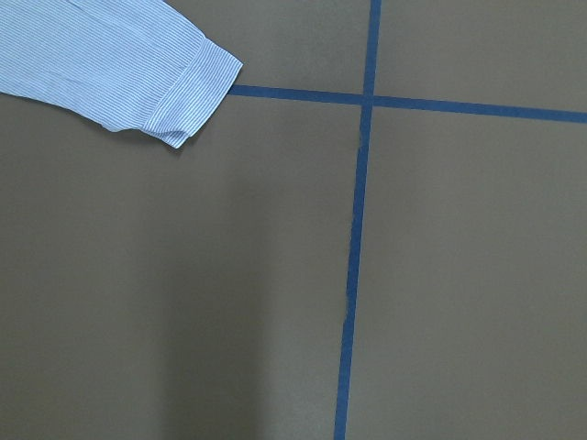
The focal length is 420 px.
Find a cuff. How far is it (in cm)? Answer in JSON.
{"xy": [179, 91], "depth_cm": 39.4}
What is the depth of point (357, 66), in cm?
39.6
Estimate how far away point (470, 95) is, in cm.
39.2
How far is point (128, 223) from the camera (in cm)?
39.0
